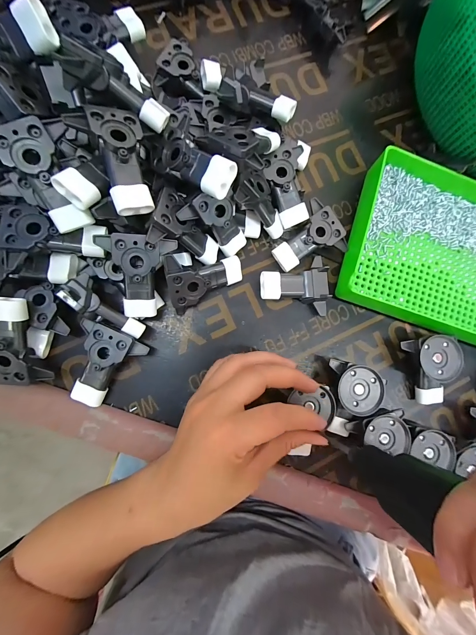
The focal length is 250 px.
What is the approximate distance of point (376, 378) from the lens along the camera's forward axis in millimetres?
227

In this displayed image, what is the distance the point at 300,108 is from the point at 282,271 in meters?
0.184

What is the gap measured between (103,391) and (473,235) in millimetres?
390

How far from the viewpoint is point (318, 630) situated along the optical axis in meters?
0.182

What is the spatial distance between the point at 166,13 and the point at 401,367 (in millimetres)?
442

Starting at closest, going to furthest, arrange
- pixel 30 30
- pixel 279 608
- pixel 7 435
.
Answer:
pixel 30 30
pixel 279 608
pixel 7 435

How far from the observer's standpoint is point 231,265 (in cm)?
22.8

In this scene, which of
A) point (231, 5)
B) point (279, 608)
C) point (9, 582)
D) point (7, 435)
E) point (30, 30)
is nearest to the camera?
point (30, 30)

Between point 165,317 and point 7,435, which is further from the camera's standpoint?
point 7,435

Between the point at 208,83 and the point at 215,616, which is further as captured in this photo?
the point at 208,83

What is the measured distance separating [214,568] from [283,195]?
330 millimetres

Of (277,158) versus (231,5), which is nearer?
(277,158)

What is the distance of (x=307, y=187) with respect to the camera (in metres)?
0.266

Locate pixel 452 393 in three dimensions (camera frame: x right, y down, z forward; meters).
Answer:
(0.221, 0.078, 0.262)

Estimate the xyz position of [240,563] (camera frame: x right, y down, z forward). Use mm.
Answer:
(2, 211, 218)

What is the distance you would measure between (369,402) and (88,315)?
0.246 metres

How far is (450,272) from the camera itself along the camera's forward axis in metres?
0.262

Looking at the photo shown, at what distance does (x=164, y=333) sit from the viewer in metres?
0.233

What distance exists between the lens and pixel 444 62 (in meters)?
0.230

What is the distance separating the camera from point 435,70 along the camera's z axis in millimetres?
241

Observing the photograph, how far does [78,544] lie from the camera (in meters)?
0.214

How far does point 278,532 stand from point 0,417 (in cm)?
116.8

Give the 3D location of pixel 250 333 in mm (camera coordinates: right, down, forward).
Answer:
(12, 16, 245)
